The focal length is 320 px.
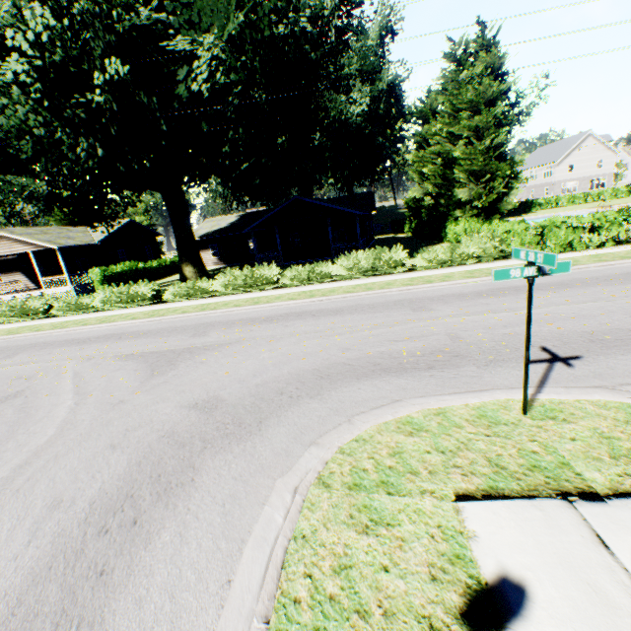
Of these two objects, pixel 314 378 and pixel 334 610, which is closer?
pixel 334 610

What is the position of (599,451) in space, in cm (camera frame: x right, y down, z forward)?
(356, 170, 395)

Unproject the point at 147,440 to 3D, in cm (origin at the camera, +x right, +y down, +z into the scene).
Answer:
(-304, 226, 571)

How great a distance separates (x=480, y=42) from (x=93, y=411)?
57.2 m

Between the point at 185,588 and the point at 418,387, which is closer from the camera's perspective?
the point at 185,588

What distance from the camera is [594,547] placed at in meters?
2.92

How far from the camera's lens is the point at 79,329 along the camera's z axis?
50.9 feet

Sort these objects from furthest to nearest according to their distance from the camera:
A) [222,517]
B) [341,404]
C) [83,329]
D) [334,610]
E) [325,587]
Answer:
[83,329], [341,404], [222,517], [325,587], [334,610]

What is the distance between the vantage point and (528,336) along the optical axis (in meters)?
4.42

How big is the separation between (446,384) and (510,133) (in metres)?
56.5

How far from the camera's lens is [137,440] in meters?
5.75

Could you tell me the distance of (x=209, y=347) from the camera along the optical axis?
33.2 feet

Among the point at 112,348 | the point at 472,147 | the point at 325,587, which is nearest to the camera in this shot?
the point at 325,587

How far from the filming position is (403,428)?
4.89 metres

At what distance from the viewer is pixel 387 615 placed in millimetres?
2646

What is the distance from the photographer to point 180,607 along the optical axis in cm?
303

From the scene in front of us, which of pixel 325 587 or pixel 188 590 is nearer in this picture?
pixel 325 587

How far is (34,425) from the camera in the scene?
683cm

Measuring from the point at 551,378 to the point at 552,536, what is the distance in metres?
3.51

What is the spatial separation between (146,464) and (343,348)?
16.7 ft

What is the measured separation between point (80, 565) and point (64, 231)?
3755 cm

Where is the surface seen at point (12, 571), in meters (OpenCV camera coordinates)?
(-3.49, 2.94, 3.63)

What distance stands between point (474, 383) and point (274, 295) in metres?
11.6
